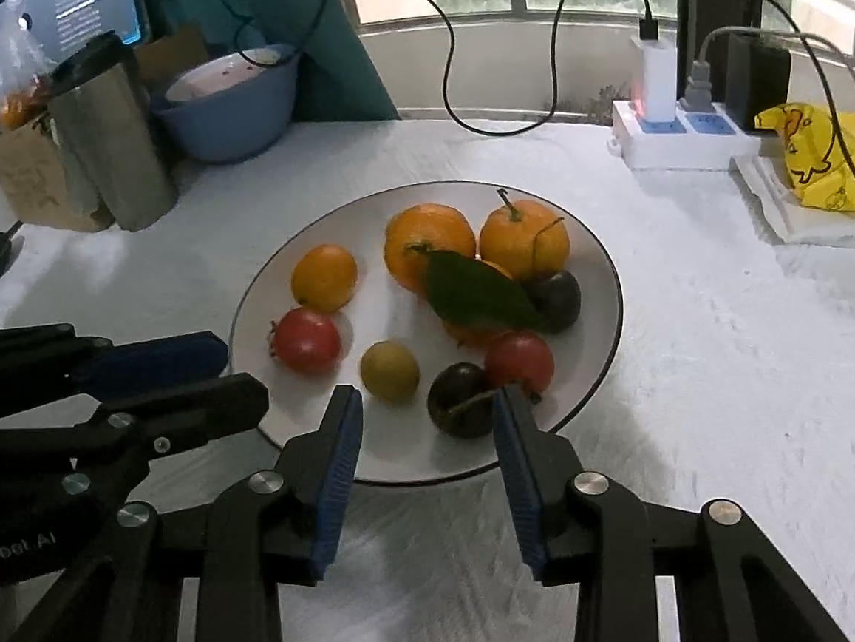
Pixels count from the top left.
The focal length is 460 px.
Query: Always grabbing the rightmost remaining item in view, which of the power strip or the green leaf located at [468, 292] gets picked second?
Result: The green leaf
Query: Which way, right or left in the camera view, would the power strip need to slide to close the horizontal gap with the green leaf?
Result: Left
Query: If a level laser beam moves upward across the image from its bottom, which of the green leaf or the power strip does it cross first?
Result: The green leaf
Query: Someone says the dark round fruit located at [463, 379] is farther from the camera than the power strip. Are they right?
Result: No
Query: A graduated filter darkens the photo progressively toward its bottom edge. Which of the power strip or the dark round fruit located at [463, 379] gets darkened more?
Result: The dark round fruit
